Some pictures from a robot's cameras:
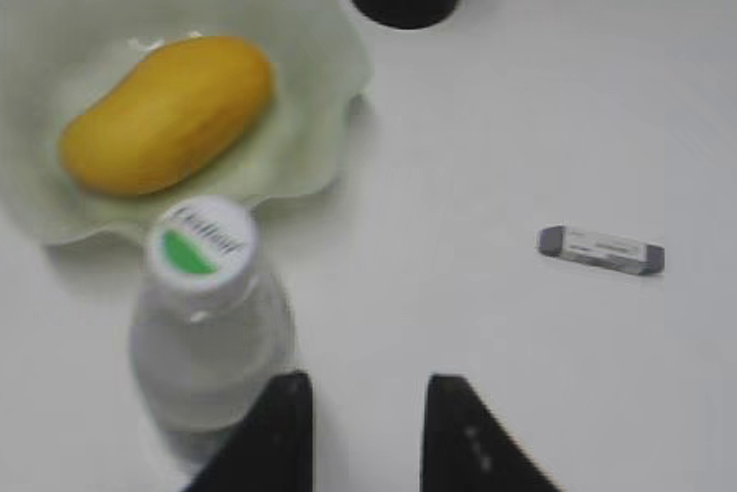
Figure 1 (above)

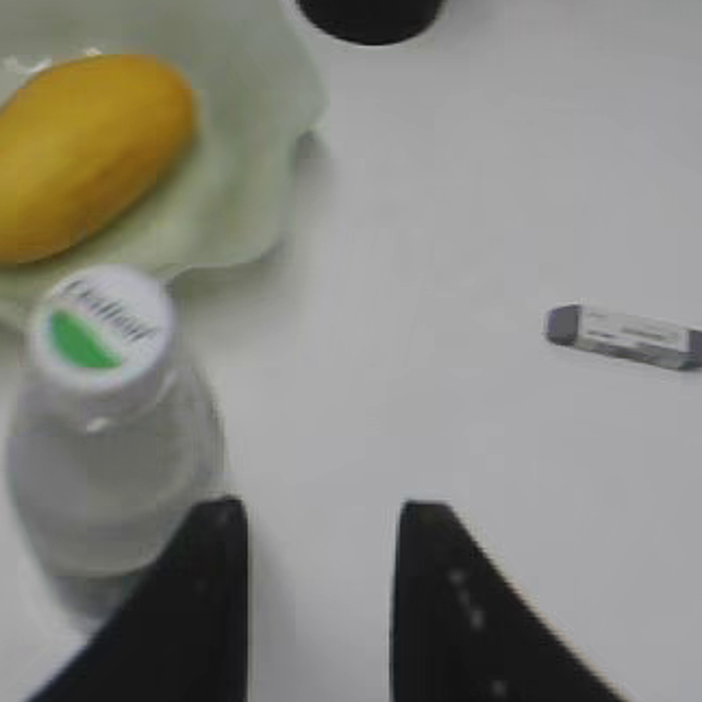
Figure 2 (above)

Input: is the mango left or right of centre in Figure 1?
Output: left
